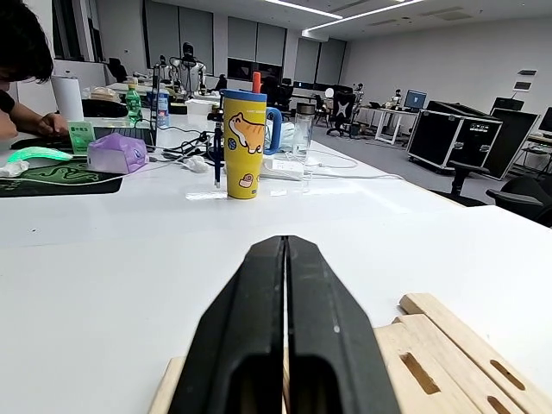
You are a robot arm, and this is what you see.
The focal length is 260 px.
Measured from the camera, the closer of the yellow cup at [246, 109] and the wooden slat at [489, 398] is the wooden slat.
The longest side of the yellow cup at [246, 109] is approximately twenty centimetres.
